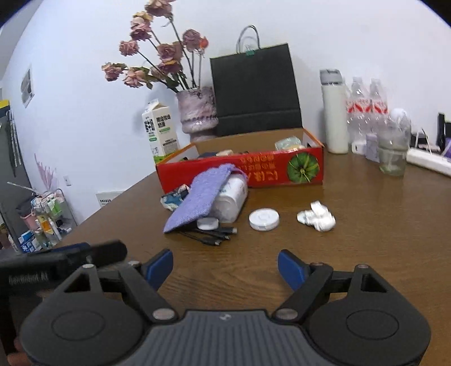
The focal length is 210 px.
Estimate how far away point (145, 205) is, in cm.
40.4
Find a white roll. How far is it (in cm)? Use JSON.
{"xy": [231, 200], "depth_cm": 27.2}
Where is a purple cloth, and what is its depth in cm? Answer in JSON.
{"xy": [197, 200], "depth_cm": 28.4}
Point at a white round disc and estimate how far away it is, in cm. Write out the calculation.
Position in the image: (264, 220)
Endpoints: (248, 219), (279, 219)
Apparent span = 279 − 248 = 31 px
Actual span ≈ 3.9 cm
Distance from the camera = focal length × actual span / apparent span = 210 × 3.9 / 31 = 26.4 cm
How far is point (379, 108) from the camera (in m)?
0.455
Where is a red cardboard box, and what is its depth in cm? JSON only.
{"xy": [254, 172], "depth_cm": 36.0}
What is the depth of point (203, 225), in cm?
27.2
